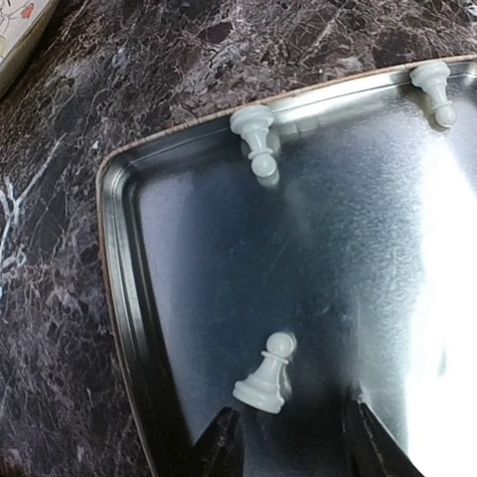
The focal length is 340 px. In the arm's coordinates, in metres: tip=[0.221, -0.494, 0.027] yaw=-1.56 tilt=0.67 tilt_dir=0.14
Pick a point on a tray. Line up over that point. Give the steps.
Tray: pixel (395, 298)
Where the gripper would land: (297, 413)
Offset right in the picture ≈ 0.032 m
Offset up in the picture ≈ 0.037 m
Picture right, in the arm's axes = (cos(yaw), sin(yaw)) = (cos(-1.56), sin(-1.56)) = (0.011, -1.000)
Picture up, in the arm's axes = (-sin(yaw), cos(yaw)) = (1.000, 0.011)
Move = offset right · picture right + offset up · picture up = 0.032 · (0.011, -1.000) + 0.037 · (1.000, 0.011) = (0.037, -0.032) m
New position = tip + move = (0.221, -0.494) + (0.037, -0.032) = (0.258, -0.526) m
Length of the move = √(0.037² + (-0.032)²) = 0.049 m
Lined up to begin with (within 0.02 m)? 0.049 ≥ 0.02, so no
